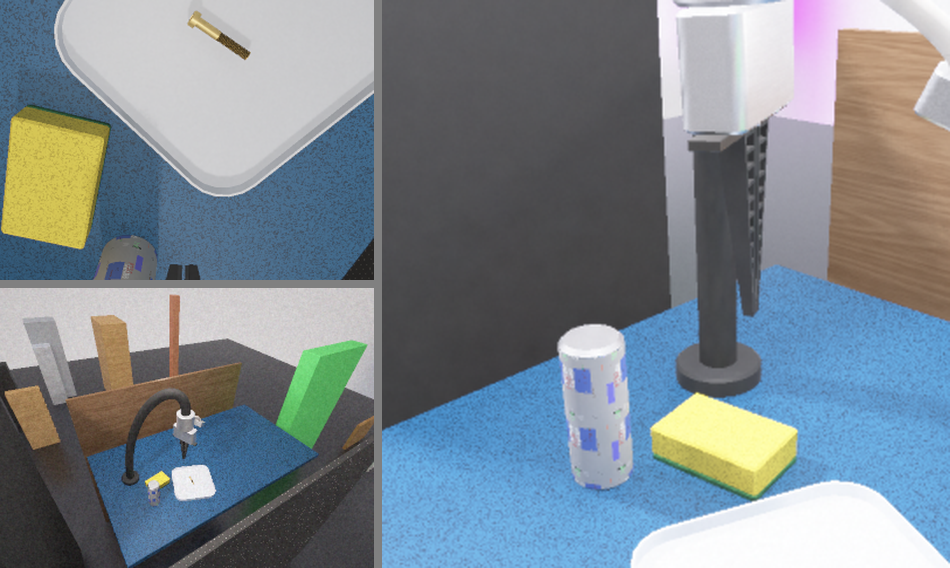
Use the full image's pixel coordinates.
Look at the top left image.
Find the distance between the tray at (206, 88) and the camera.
I'd estimate 33.5 centimeters.

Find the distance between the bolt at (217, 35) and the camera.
I'd estimate 30.9 centimeters.

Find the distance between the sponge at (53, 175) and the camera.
I'd estimate 33.3 centimeters.

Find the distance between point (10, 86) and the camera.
I'd estimate 34.1 centimeters.

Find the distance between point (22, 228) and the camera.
I'd estimate 35.3 centimeters.

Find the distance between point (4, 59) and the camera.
I'd estimate 33.3 centimeters.

